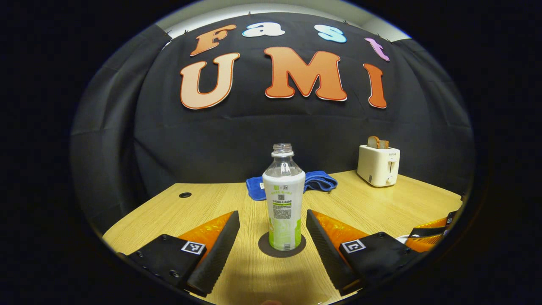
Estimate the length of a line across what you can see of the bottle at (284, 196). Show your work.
Actual span ≈ 4.6 cm
Edge pixels: (266, 196), (302, 196)
Span in the image = 302 - 266 = 36 px
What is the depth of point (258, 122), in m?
0.49
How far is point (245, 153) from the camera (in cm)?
53.2
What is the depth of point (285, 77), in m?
0.44
